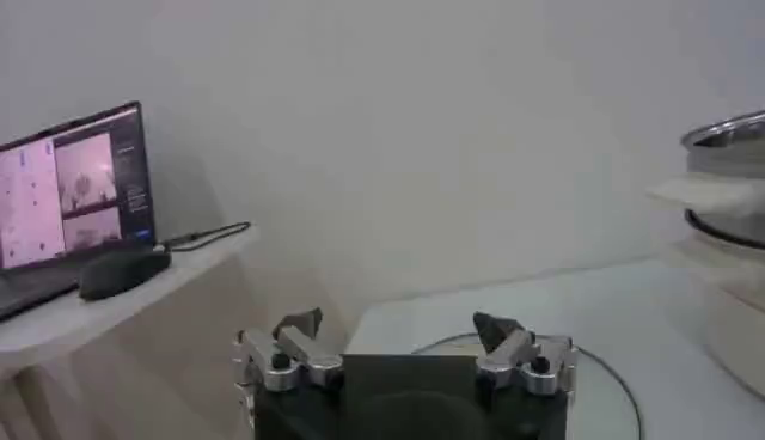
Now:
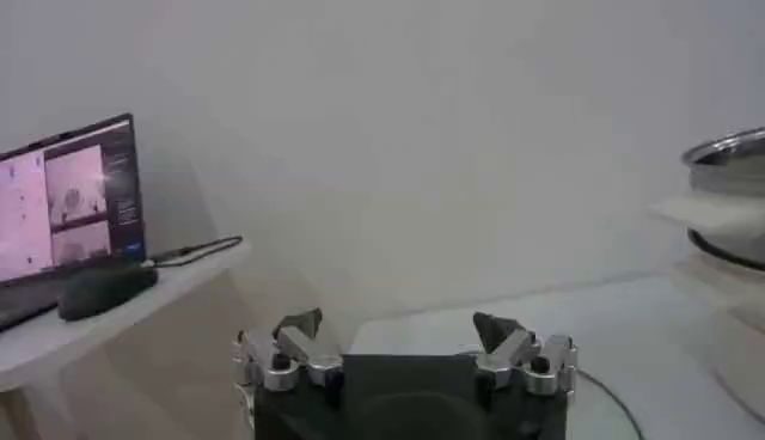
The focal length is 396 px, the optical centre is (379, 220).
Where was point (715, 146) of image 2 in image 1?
[713, 130]
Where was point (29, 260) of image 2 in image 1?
[42, 245]
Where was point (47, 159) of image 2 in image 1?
[56, 147]
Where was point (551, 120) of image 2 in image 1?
[554, 105]
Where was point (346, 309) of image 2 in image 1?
[351, 293]
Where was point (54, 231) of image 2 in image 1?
[65, 217]
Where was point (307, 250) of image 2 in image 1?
[313, 236]
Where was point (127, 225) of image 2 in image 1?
[137, 211]
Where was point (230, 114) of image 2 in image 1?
[235, 101]
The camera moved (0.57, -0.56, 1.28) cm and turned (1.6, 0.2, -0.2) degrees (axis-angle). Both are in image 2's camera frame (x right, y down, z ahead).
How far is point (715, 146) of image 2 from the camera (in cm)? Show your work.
Same point in image 1: (713, 130)
Lens distortion: small
Without the rotation = (713, 130) rotated by (-1.6, -0.2, 0.2) degrees = (709, 143)
Disparity in x = 709 - 715 = -6 px, too small to triangulate
Depth by eye ≈ 38.0 cm
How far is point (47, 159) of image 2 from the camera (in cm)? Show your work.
Same point in image 1: (56, 147)
Lens distortion: small
Without the rotation = (56, 147) rotated by (-1.6, -0.2, 0.2) degrees = (55, 157)
Disparity in x = 55 - 47 = 8 px, too small to triangulate
Depth by eye ≈ 69.5 cm
